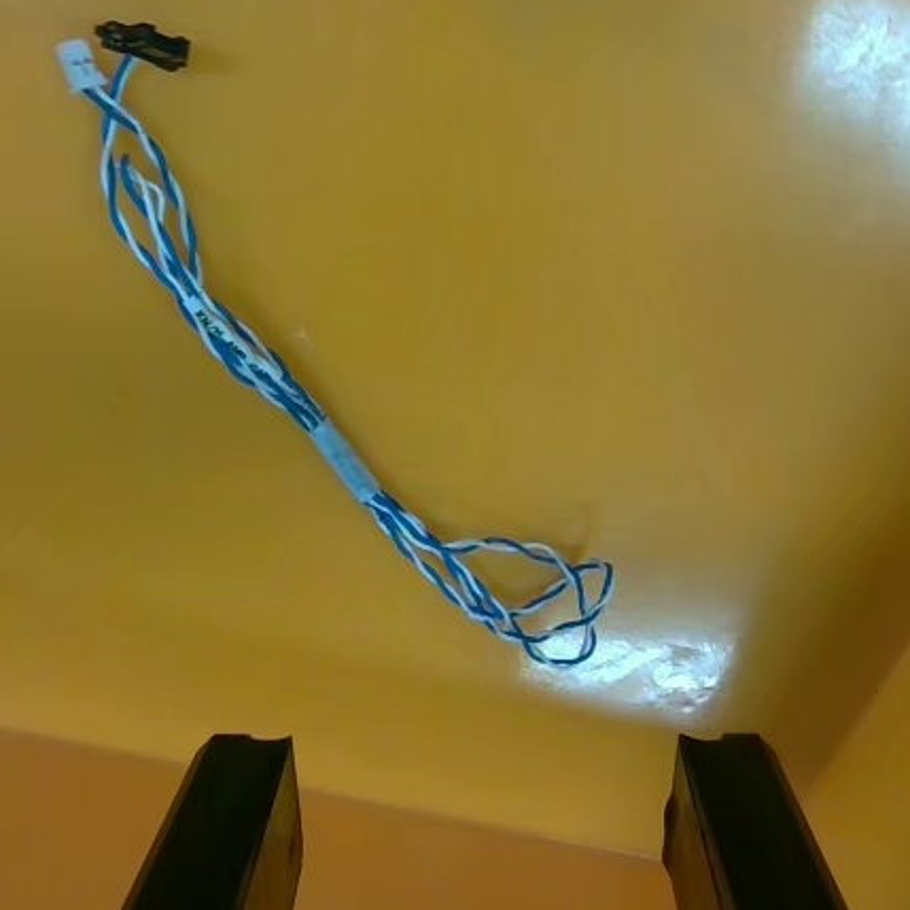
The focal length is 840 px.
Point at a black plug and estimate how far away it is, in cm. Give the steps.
Location: (138, 41)
Endpoints: (101, 26), (188, 58)
Size in pixels = √((188 − 101)² + (58 − 26)²) = 93 px
Real size ≈ 1.5 cm
Depth = focal length × real size ÷ size in pixels = 840 × 1.5 ÷ 93 = 13.5 cm
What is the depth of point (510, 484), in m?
0.186
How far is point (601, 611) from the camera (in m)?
0.201
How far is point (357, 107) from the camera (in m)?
0.154
